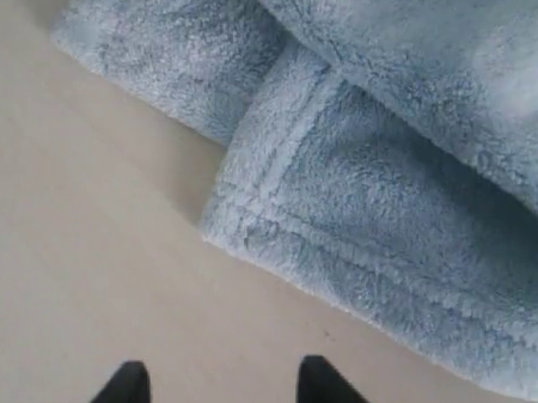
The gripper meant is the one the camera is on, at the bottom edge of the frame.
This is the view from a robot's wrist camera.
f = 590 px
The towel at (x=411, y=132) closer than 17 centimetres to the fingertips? Yes.
